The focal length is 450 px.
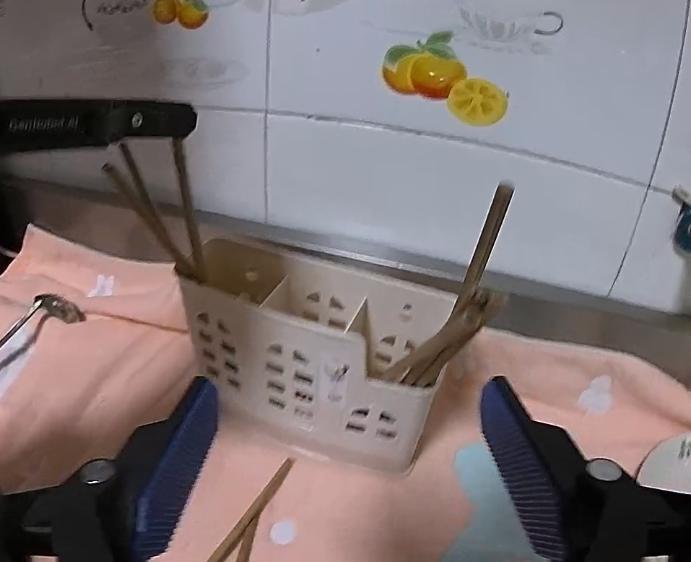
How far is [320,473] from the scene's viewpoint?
0.328 meters

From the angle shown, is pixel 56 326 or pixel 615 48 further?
pixel 56 326

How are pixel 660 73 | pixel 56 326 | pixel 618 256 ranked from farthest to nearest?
pixel 56 326 → pixel 618 256 → pixel 660 73

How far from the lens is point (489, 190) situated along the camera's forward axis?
341mm

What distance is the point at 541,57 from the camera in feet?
0.895

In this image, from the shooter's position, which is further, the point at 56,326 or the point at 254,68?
the point at 56,326

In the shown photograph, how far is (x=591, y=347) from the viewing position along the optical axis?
35.3 centimetres

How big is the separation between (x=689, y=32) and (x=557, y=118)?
0.451 feet

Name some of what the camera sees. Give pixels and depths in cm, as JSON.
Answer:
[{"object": "holder", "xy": [319, 356], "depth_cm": 27.3}]

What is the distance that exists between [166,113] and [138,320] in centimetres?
31.3

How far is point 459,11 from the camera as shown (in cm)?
27.4

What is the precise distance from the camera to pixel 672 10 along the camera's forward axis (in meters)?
0.214

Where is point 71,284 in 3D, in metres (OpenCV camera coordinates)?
(-0.346, 0.006, 0.484)

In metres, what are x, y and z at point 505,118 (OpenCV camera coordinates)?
(0.122, -0.123, 0.307)

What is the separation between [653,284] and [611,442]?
151mm

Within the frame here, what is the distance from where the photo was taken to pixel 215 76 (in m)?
0.356

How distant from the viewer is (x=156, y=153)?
0.419 m

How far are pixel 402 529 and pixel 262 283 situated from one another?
0.710ft
